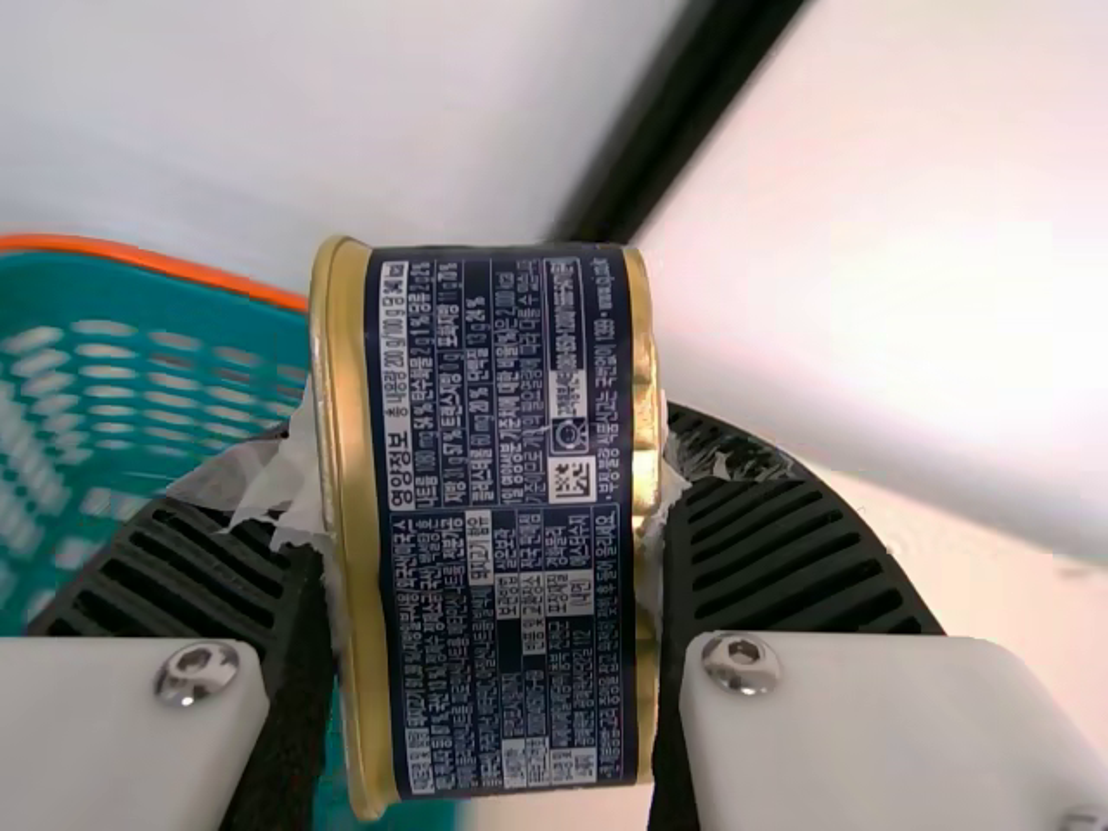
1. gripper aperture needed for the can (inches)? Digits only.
1.8
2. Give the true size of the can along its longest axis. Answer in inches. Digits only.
3.2
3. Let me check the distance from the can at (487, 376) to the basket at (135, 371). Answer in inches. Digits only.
14.7
